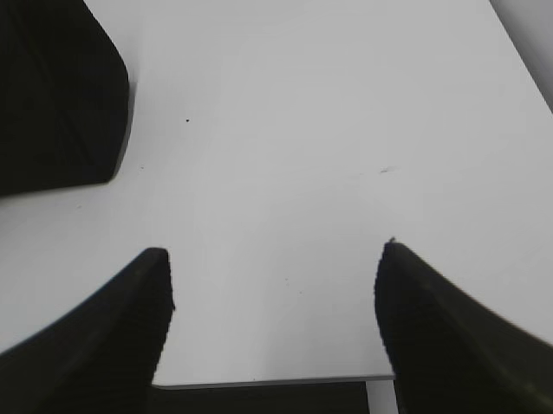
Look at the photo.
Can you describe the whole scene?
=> A plain whitish surface with a few small dark marks fills most of the view. A black object with a rounded edge is partly visible at the upper left. Two dark, blurry gripper fingers reach in from the bottom corners, with a dark area between them beyond the surface's near edge.
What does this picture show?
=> It shows a mostly bare, pale surface with a black object at the upper left and two dark gripper fingers at the bottom.
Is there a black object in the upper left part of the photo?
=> Yes, there is.
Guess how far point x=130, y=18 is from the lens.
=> 0.572 m.
